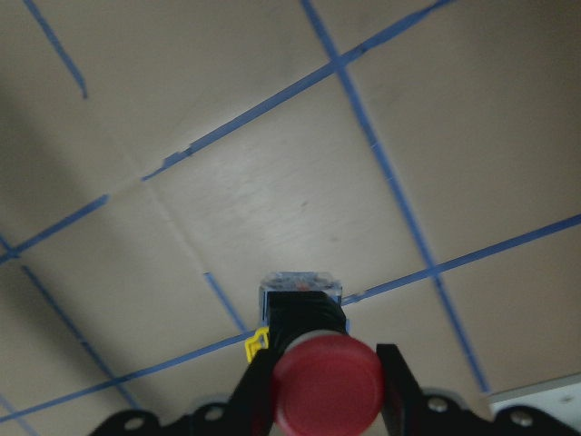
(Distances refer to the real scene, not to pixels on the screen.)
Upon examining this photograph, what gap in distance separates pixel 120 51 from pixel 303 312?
373mm

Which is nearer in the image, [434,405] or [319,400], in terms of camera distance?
[434,405]

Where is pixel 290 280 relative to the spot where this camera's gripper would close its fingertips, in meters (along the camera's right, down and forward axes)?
(-0.012, -0.028, 0.044)

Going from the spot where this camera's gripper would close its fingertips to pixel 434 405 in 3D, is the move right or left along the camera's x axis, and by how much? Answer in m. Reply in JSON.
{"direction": "right", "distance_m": 0.026}

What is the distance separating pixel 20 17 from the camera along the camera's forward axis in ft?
1.42

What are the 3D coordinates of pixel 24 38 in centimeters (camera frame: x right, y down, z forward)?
(-28.3, -18.9, 44.2)

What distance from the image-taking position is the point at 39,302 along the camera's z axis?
0.60 meters

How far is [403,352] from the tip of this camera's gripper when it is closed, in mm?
394

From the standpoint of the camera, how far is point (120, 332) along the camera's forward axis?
1.947 feet

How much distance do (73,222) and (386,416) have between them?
496 millimetres

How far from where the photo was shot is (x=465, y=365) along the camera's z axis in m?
0.51

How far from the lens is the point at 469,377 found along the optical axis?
1.691 feet

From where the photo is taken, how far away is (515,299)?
46.1 cm

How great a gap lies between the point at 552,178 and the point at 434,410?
0.37m

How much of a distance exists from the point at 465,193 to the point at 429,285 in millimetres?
114

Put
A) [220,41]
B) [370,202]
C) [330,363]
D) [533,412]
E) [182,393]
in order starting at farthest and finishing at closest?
[182,393]
[370,202]
[220,41]
[330,363]
[533,412]

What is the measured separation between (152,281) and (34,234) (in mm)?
166

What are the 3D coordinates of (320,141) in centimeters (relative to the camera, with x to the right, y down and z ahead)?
(2.9, -7.8, 42.8)

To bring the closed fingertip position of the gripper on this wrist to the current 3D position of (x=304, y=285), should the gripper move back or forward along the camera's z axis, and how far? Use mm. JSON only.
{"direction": "forward", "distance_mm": 40}

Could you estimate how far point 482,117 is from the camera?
39.1 centimetres

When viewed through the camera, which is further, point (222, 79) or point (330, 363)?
point (222, 79)

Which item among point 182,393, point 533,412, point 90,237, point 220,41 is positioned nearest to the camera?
point 533,412

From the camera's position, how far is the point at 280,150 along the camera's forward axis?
0.44 metres

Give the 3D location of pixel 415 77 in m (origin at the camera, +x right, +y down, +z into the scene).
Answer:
(0.113, -0.129, 0.387)

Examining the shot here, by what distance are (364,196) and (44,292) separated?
0.46 m

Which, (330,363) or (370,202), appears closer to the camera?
(330,363)

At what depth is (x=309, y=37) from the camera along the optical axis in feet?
1.28
